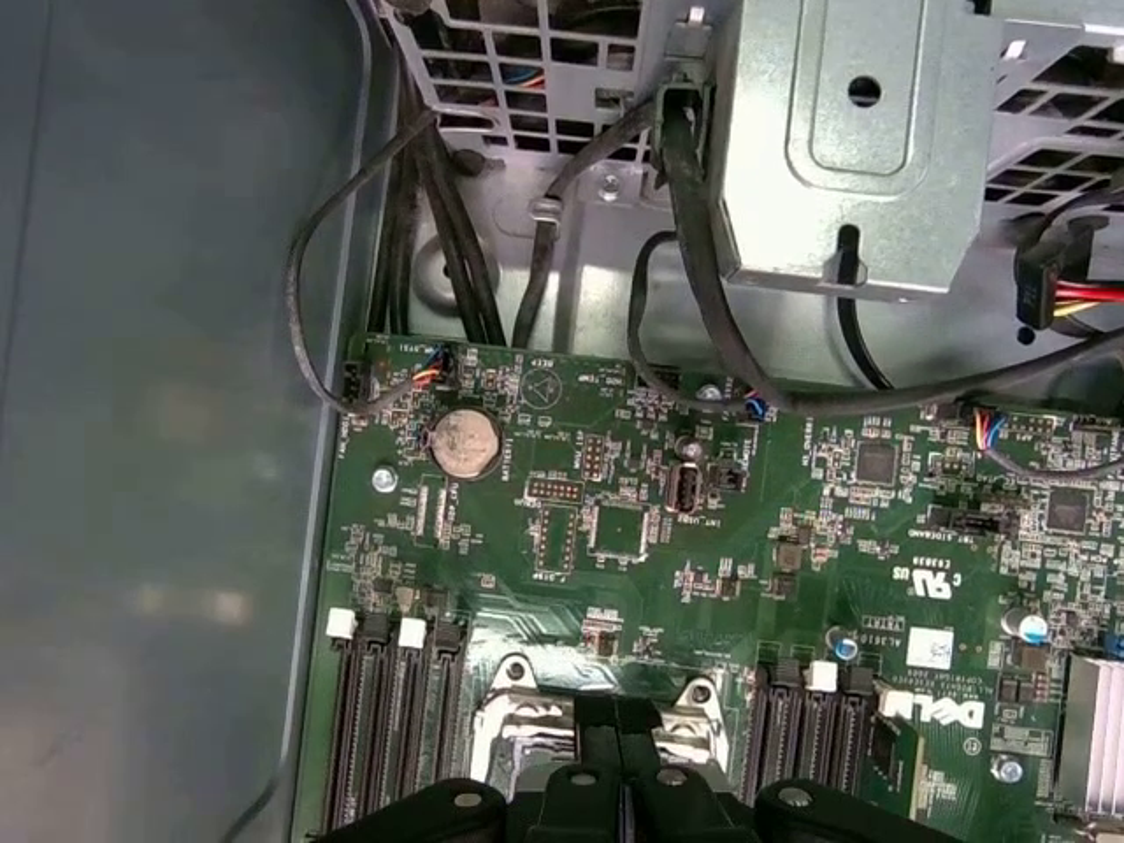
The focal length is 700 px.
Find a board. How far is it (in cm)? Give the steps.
Location: (826, 525)
Edges: (320, 585), (1064, 665)
Apparent span = √((1064 − 320)² + (665 − 585)²) = 748 px
Real span ≈ 22.5 cm
Distance = focal length × real span ÷ apparent span = 700 × 22.5 ÷ 748 = 21.1 cm
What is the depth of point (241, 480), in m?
0.162
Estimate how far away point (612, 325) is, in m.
0.224
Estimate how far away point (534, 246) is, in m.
0.226
